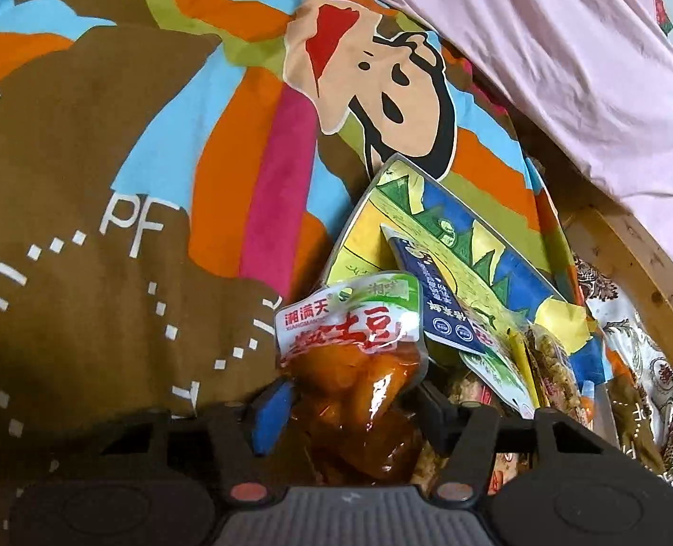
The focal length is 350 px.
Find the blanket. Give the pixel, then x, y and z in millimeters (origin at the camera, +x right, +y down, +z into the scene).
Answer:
[90,213], at (-91, -24, 105)

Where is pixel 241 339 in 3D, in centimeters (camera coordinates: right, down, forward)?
(-3.8, 2.6, 13.5)

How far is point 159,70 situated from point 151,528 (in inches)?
8.14

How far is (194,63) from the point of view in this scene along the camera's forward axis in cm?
18.5

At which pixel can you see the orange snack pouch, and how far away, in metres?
(354, 369), 0.141 metres

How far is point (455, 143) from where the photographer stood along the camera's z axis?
18.12 inches

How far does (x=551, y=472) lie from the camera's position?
0.054 m

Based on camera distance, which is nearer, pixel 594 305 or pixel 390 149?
pixel 390 149

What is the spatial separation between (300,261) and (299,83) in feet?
0.560

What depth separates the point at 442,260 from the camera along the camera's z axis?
0.338m

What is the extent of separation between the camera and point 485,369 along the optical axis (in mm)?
173

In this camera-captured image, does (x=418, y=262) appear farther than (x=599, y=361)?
No

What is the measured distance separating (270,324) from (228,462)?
8.7 cm

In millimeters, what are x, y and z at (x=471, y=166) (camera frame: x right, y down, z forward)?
(193, -159, 467)

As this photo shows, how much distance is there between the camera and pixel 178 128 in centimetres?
15.9

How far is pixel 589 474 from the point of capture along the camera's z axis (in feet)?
0.163

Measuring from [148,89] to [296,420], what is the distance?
0.583 ft

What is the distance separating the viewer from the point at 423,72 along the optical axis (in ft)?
1.475

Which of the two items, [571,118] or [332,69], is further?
[571,118]
